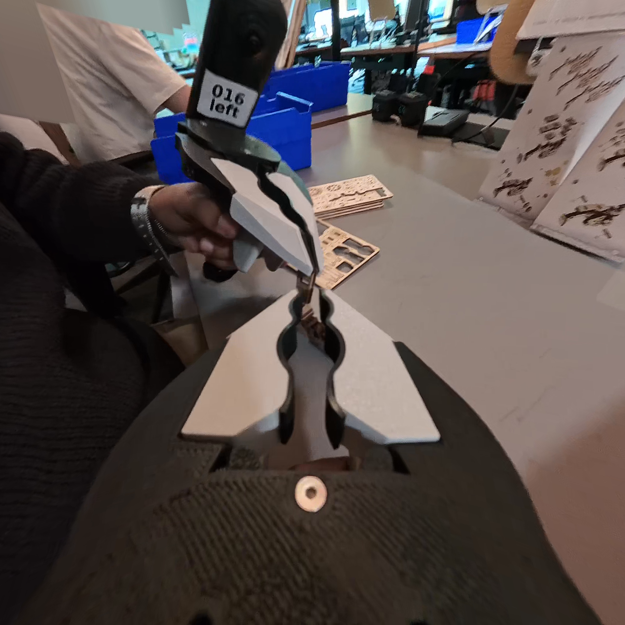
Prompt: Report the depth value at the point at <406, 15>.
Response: 274.3 cm

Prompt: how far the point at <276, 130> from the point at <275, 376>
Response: 52.1 cm

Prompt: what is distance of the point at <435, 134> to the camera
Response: 57.6 cm

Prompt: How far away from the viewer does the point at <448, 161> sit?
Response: 47.9 cm

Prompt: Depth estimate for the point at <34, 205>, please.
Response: 26.5 cm

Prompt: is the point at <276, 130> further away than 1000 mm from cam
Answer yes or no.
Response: no

